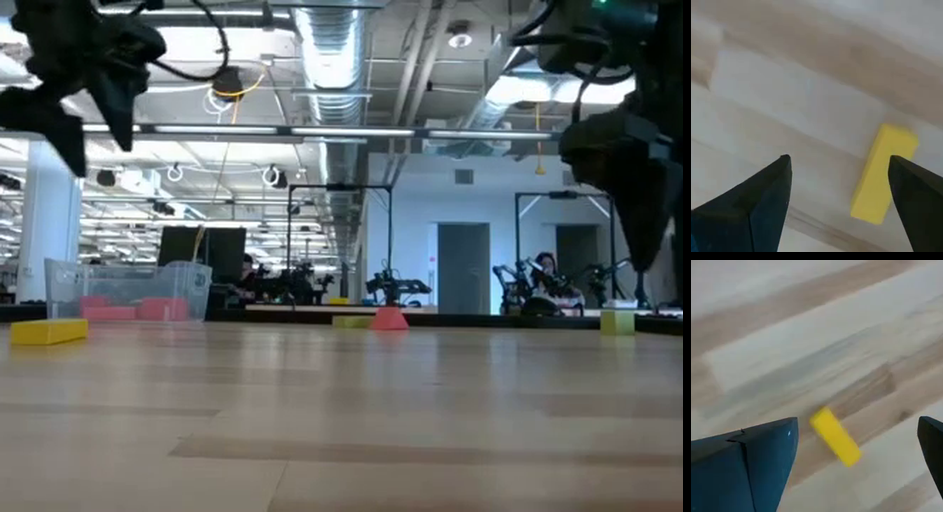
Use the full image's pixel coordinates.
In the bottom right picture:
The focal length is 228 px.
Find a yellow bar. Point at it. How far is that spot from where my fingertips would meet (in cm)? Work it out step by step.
Where the fingertips would meet: pixel (859, 428), depth ≈ 11.0 cm
Yellow bar: pixel (835, 437), depth ≈ 26.2 cm
Forward = object depth − fingertip depth = 26.2 − 11.0 = 15.2 cm
Right of the fingertips ≈ -1.4 cm
Down from the fingertips ≈ 3.7 cm
Straight-line distance = √(forward² + right² + down²) = √(15.2² + (-1.4)² + 3.7²) = 15.7 cm
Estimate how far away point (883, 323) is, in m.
0.280
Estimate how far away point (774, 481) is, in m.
0.078
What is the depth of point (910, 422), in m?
0.309
